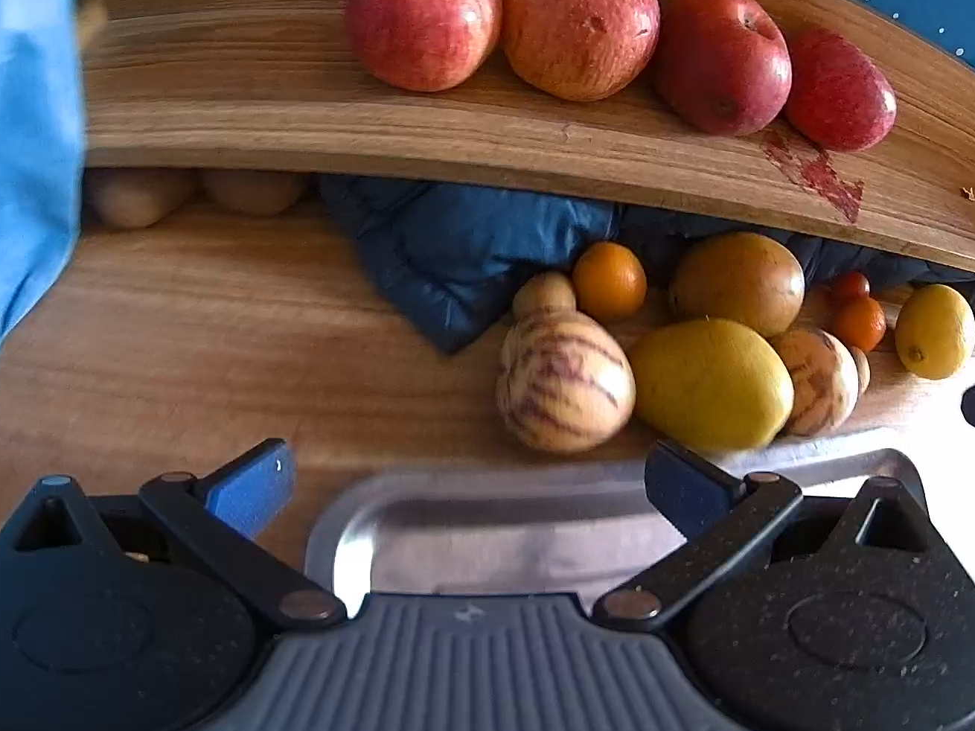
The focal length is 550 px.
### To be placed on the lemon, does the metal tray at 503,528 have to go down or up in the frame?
up

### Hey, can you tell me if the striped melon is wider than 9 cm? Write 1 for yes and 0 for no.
0

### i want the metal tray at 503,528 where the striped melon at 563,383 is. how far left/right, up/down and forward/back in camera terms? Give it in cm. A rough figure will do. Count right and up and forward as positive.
2, 6, -1

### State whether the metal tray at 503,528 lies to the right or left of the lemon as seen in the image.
left

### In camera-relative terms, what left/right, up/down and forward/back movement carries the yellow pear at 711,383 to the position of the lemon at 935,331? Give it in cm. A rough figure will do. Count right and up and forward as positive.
17, 2, 3

